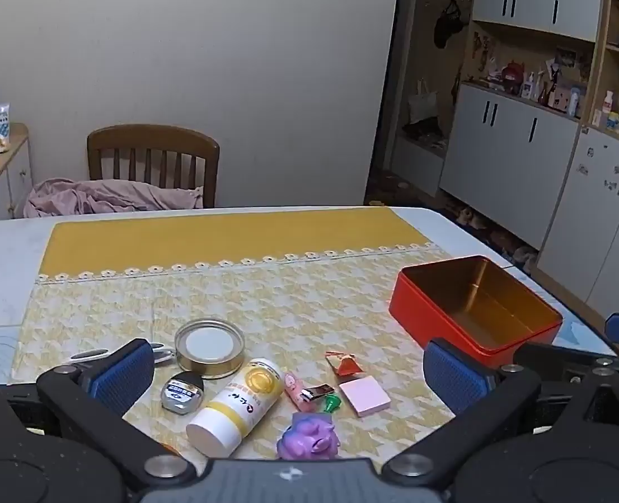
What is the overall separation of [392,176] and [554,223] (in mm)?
1553

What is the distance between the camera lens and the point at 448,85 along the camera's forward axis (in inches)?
120.36

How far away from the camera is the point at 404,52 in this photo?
311.5 cm

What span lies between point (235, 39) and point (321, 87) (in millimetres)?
368

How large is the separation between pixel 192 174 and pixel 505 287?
985 mm

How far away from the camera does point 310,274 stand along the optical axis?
0.635 metres

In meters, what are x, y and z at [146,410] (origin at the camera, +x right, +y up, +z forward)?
(-0.159, -0.158, 0.370)

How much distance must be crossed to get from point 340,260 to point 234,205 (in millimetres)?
931

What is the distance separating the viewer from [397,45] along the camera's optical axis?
122.53 inches

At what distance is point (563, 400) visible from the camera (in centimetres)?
8.3

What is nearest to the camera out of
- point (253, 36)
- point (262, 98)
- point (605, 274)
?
point (253, 36)

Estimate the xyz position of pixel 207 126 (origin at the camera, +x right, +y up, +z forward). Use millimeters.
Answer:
(-346, 427, 1358)

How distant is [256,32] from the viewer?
1265mm

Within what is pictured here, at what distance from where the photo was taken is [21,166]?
3.310 feet

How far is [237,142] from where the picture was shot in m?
1.431

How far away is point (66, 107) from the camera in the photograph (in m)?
1.117

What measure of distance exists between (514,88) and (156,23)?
244.2 cm

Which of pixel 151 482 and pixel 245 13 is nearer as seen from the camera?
pixel 151 482

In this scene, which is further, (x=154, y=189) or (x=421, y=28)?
(x=421, y=28)

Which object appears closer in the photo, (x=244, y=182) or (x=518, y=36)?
(x=244, y=182)

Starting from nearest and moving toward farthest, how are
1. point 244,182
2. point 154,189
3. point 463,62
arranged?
1. point 154,189
2. point 244,182
3. point 463,62

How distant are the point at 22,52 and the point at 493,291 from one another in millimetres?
1398

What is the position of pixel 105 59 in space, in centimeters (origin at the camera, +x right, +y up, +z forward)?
(-63.4, 60.4, 110.3)
